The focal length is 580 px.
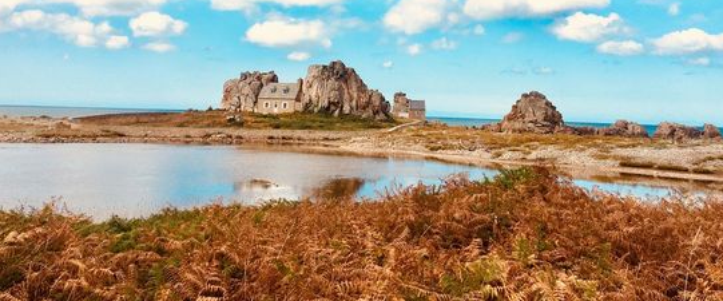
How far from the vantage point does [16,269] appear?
8192 millimetres

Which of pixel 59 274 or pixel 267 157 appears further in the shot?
pixel 267 157

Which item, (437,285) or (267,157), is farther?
(267,157)

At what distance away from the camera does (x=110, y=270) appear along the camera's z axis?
8180mm

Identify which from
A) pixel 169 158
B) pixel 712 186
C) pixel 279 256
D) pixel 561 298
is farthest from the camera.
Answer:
pixel 169 158

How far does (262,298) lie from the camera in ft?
24.9

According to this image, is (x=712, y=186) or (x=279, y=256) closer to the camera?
(x=279, y=256)

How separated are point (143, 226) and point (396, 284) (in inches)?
265

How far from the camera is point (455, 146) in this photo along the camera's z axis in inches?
3050

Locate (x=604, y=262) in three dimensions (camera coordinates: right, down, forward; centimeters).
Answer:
(367, 170, 876)

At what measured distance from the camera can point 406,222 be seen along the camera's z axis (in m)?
11.1

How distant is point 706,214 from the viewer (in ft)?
39.0

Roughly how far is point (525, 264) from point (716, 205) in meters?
6.91

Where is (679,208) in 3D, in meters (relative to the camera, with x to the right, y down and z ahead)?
(6.79, 1.23, 12.40)

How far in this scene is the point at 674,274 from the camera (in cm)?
867

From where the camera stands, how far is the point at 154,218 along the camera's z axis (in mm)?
14347

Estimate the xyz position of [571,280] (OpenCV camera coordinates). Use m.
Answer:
(2.81, 1.74, 7.78)

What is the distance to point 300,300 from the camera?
7.63 m

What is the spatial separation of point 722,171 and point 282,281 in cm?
5790

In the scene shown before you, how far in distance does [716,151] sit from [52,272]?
72.0 m

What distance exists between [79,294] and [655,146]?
250ft

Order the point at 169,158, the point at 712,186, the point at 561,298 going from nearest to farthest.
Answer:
the point at 561,298 → the point at 712,186 → the point at 169,158

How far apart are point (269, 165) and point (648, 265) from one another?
41.5m
